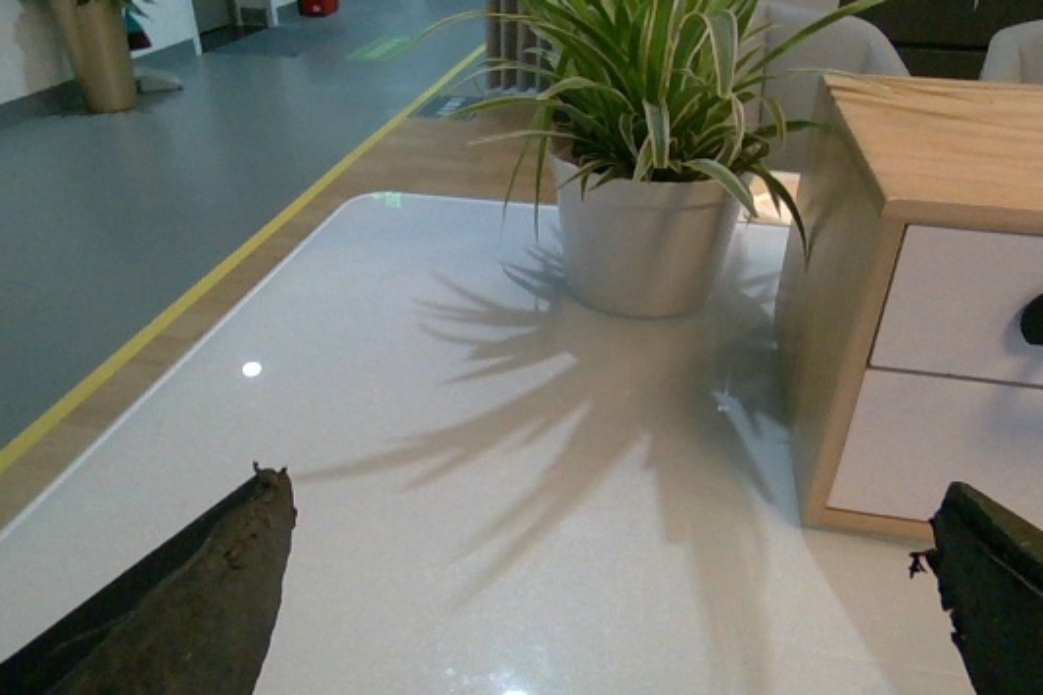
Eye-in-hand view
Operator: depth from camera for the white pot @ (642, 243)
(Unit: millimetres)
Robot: 620 millimeters
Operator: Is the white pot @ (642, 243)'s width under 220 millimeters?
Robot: yes
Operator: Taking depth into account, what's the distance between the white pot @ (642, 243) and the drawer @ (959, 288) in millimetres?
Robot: 286 millimeters
